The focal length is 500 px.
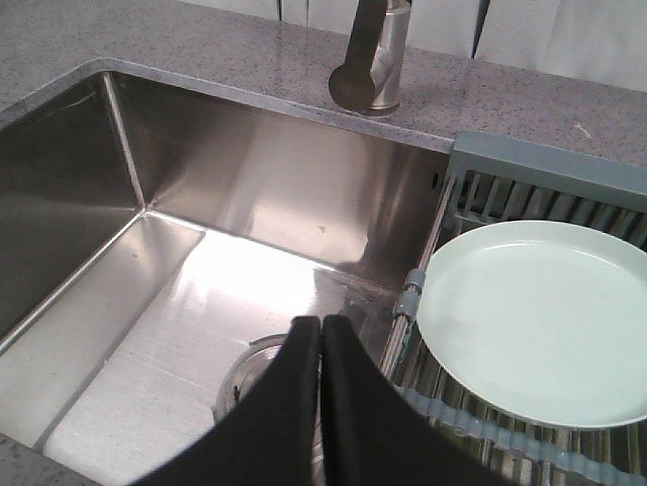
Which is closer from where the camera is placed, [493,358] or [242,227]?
[493,358]

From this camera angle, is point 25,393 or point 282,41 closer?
point 25,393

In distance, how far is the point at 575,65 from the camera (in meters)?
0.535

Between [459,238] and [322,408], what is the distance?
34.3cm

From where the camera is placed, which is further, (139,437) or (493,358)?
(139,437)

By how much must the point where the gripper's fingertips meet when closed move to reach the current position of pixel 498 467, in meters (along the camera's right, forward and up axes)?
(0.112, 0.201, -0.125)

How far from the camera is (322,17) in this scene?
63.1cm

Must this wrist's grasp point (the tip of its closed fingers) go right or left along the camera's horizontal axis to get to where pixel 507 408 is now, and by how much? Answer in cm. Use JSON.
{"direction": "right", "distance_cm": 11.1}

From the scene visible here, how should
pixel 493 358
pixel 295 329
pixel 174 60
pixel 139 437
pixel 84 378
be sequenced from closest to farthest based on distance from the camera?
pixel 295 329 → pixel 493 358 → pixel 139 437 → pixel 84 378 → pixel 174 60

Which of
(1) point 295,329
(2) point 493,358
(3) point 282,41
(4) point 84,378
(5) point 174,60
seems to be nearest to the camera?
(1) point 295,329

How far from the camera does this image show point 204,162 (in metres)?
0.589

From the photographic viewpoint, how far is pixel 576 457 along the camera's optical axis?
0.312 m

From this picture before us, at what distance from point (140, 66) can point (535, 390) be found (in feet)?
1.641

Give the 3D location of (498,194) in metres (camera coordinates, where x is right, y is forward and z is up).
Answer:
(0.158, 0.451, 0.027)

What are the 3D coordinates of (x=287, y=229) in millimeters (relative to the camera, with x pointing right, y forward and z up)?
(-43, 602, -6)

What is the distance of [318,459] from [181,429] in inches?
15.93

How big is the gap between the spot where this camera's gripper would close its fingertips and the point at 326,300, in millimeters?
458

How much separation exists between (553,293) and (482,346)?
8.1 centimetres

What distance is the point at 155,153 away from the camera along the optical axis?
0.605 metres

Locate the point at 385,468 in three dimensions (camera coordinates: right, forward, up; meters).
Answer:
(0.008, 0.061, -0.030)

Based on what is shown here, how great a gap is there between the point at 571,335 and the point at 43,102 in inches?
20.10

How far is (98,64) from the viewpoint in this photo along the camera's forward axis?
55.8 centimetres

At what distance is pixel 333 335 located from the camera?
0.339 ft

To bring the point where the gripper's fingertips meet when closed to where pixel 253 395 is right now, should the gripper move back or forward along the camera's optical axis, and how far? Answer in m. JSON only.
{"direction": "back", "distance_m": 0.039}

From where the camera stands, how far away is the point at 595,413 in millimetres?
308

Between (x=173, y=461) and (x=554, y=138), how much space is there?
46.5 cm

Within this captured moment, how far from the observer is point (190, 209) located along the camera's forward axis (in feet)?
2.123
